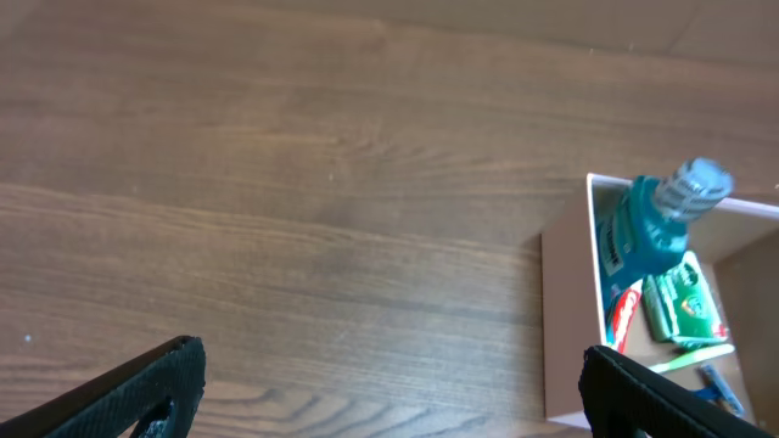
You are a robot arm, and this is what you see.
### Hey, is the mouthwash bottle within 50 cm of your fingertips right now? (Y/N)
Y

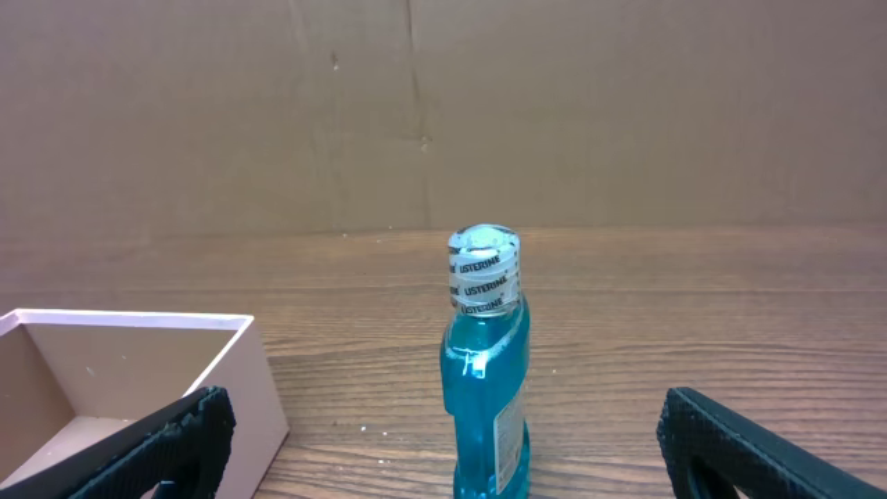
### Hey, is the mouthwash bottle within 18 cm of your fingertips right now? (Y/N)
Y

